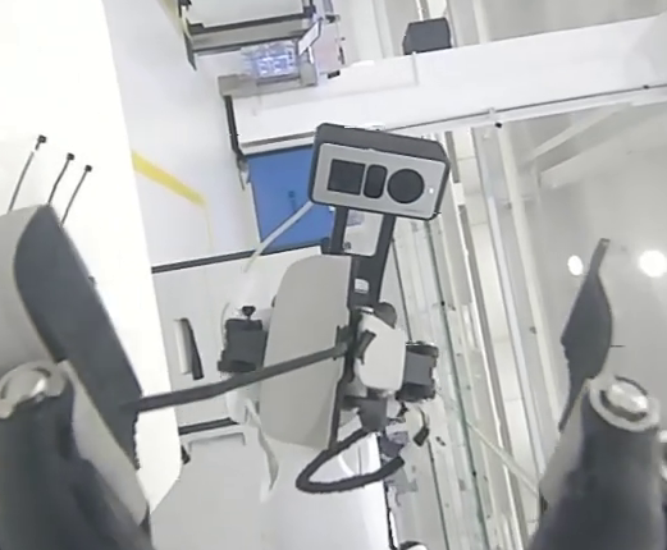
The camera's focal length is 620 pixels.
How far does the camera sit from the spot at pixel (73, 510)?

7.4 centimeters

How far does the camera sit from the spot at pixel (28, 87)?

49.0 centimeters

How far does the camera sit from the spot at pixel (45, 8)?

52.9 centimeters

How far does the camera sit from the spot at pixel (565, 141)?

418.3 centimeters

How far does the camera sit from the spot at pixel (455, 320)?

538.6 centimeters

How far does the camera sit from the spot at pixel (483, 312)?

528.9 centimeters

